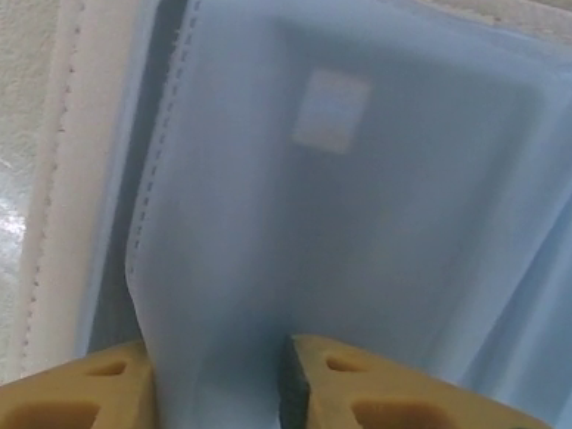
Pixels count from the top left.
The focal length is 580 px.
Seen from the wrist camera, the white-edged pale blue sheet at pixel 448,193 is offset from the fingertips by 3 centimeters right.
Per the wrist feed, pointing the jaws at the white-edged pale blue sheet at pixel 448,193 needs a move up.
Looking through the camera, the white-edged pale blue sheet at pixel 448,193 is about 9 centimeters away.
